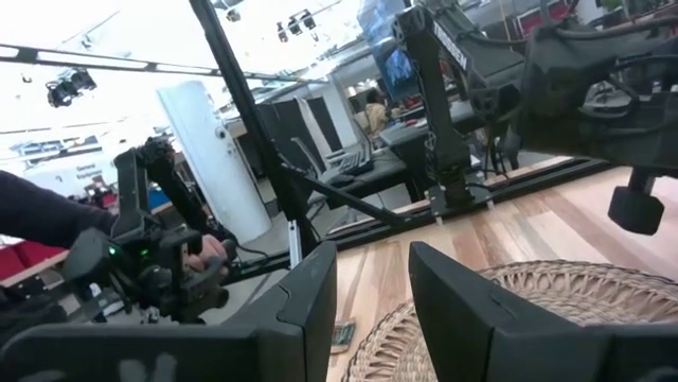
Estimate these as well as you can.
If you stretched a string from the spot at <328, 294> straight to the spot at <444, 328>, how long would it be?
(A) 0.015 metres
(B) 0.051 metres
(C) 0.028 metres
C
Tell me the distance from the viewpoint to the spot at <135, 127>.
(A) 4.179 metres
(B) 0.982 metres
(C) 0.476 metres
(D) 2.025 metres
A
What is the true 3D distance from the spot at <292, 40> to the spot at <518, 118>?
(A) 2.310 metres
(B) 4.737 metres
B
